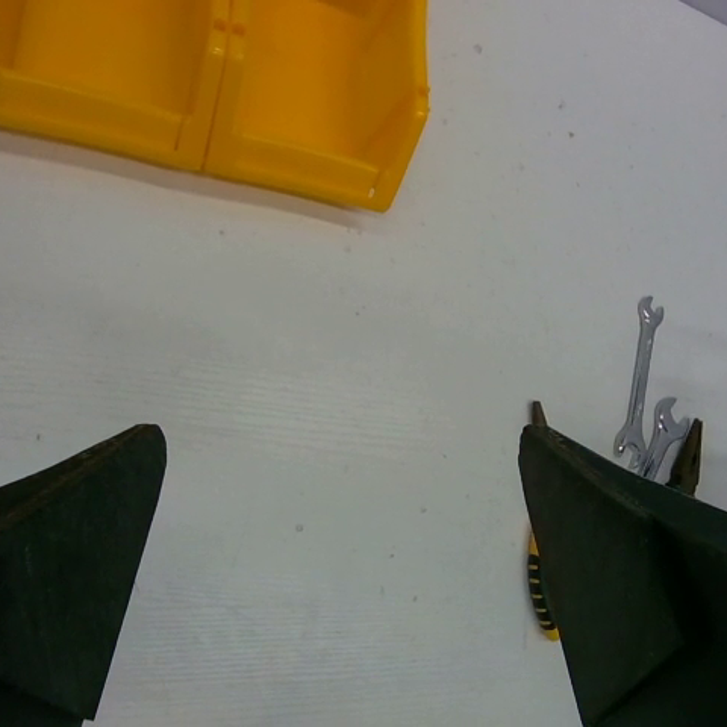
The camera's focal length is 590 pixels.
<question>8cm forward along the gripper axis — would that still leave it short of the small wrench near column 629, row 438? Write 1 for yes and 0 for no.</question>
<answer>1</answer>
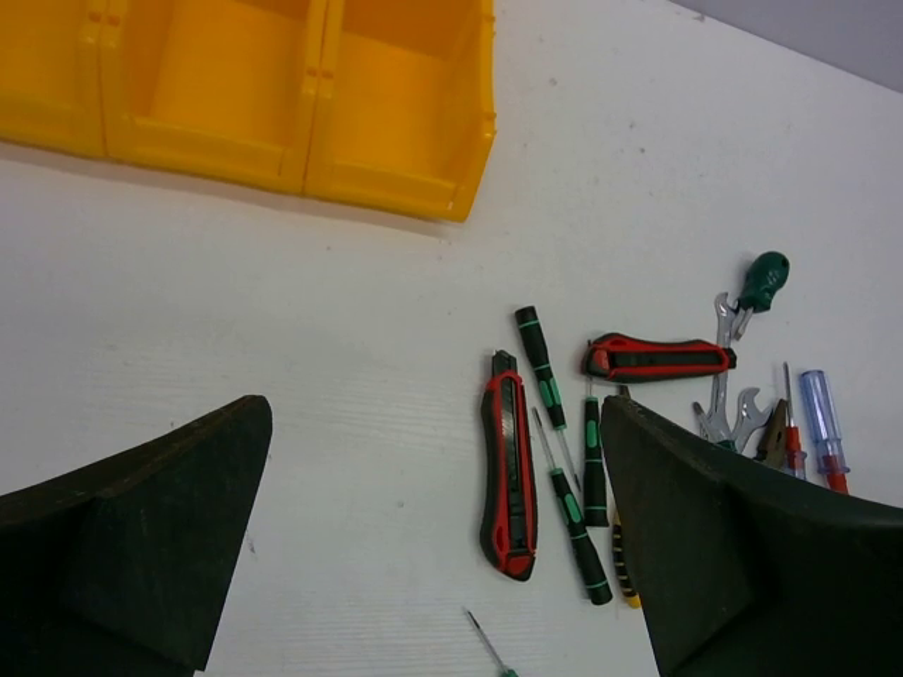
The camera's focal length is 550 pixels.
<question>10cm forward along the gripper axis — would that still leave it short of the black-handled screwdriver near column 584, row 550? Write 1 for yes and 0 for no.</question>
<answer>0</answer>
